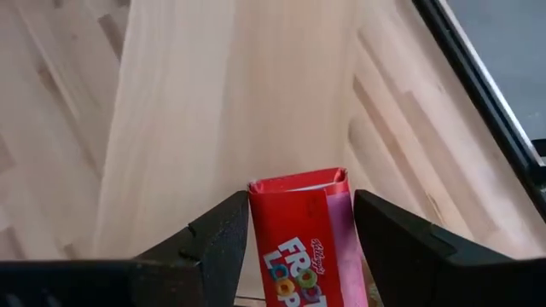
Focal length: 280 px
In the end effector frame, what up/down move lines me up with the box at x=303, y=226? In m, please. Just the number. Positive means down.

0.004

